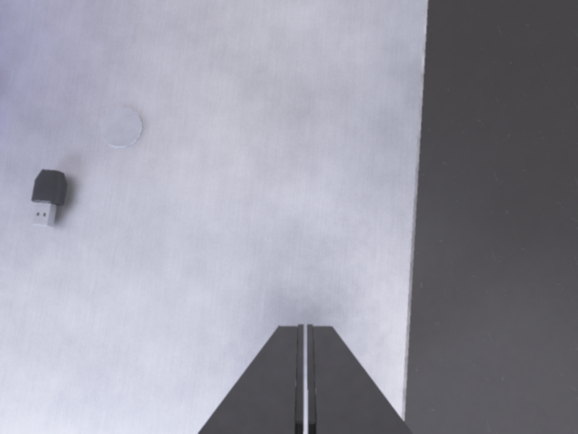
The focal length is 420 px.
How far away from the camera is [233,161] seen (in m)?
0.224

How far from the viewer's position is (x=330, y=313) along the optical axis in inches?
8.29

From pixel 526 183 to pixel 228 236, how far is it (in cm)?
109.1

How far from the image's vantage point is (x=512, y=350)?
3.377 ft

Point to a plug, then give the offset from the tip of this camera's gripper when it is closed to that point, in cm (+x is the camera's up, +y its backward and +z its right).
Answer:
(48, 196), offset (4.4, -10.1, -12.9)

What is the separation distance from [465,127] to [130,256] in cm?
108.8

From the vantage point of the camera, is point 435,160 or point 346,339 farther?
point 435,160

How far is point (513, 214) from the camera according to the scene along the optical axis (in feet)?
3.537

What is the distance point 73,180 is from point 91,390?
0.360 feet

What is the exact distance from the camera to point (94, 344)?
0.700 feet

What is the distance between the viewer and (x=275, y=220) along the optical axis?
0.219 m

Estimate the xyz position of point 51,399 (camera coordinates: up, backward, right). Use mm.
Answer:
(-92, -210, -120)

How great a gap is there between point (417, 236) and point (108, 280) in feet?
3.160

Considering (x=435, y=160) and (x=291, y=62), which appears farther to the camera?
(x=435, y=160)

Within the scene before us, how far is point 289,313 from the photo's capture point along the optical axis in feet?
0.693

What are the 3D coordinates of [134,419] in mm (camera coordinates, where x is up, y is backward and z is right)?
(-101, -207, -77)

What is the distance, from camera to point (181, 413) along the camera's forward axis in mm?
206
